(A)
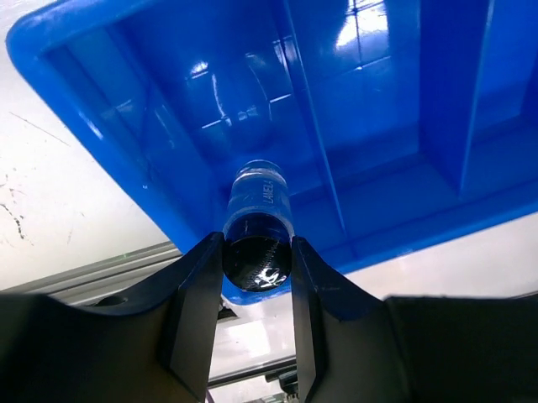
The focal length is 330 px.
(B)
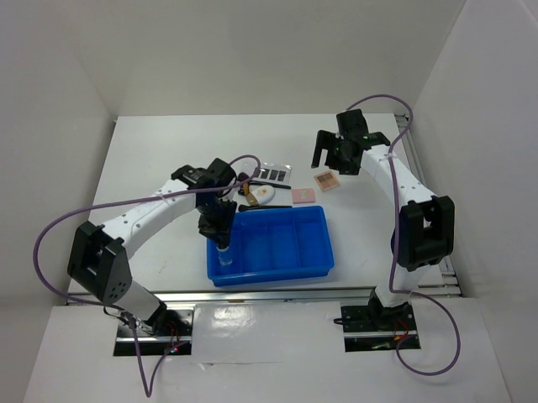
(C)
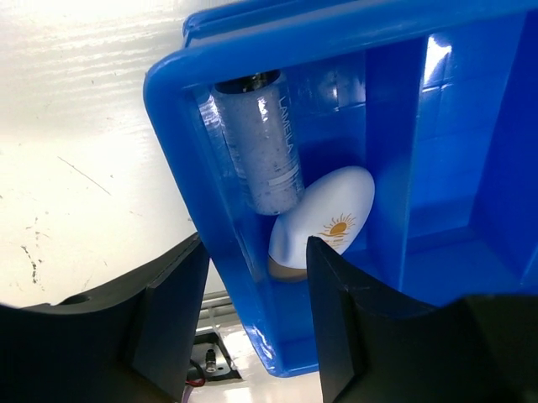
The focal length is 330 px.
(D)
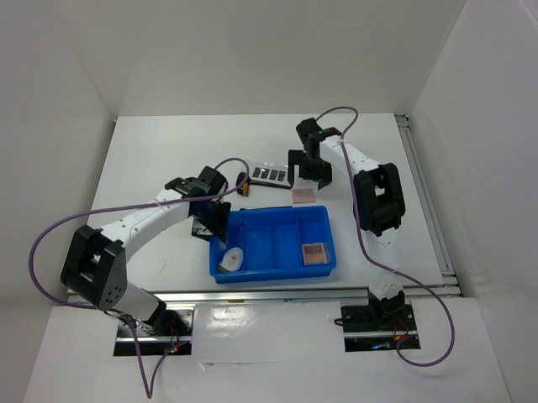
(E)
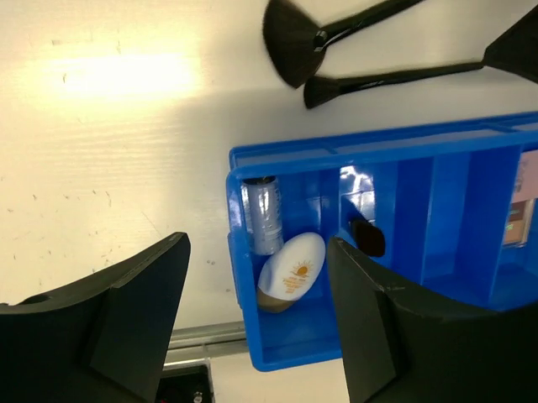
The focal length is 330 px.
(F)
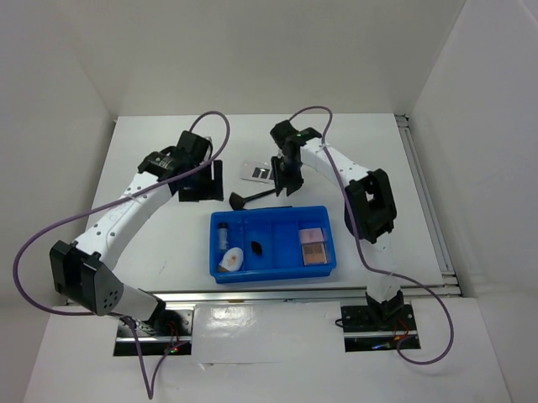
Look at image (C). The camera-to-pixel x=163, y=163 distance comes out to 196 millimetres.
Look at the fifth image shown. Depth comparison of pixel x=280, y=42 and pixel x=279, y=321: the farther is pixel x=279, y=321.
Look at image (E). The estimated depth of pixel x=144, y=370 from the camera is 101 millimetres.
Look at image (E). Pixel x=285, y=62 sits 282 millimetres from the camera.
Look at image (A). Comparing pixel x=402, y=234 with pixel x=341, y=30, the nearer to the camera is pixel x=341, y=30.
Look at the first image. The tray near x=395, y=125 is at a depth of 244 millimetres.
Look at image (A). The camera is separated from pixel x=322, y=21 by 185 millimetres.
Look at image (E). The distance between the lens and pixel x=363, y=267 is 102 millimetres.
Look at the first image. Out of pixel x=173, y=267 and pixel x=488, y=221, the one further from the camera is pixel x=488, y=221.
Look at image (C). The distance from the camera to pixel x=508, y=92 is 185 millimetres.
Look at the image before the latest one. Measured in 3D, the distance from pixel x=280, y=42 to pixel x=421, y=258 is 232 millimetres.
